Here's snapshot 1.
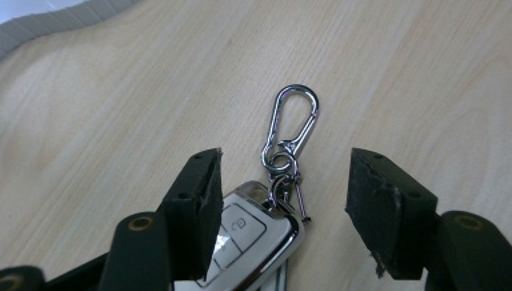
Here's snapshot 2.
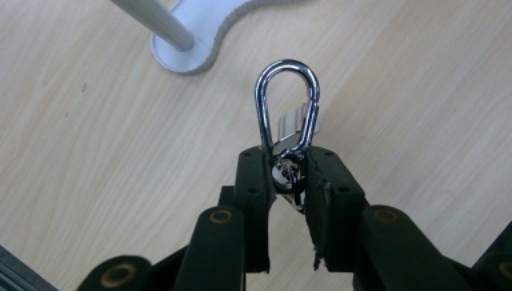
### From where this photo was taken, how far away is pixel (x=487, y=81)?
0.247 metres

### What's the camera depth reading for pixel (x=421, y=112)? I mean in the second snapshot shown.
0.254 metres

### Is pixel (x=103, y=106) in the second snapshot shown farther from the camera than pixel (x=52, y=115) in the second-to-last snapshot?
yes

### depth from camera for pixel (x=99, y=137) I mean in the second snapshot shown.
0.289 metres

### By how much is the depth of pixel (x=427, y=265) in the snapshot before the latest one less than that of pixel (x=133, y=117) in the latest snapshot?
0.216 metres

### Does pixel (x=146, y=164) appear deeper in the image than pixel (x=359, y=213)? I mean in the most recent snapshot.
yes

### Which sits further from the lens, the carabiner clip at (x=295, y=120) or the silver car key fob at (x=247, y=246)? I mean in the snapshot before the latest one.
the carabiner clip

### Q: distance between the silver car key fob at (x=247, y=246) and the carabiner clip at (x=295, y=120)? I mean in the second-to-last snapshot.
0.065 metres

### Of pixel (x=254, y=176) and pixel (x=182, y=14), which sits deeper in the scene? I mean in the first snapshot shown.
pixel (x=182, y=14)

